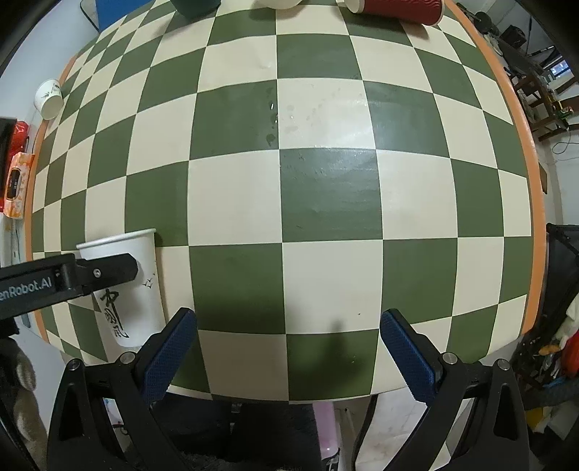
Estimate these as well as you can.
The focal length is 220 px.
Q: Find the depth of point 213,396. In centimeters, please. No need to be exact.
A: 16 centimeters
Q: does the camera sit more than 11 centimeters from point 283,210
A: Yes
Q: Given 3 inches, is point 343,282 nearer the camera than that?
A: No
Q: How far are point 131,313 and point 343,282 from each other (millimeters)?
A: 167 millimeters
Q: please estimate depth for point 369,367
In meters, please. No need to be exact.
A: 0.15 meters
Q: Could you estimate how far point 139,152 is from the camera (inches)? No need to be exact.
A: 6 inches
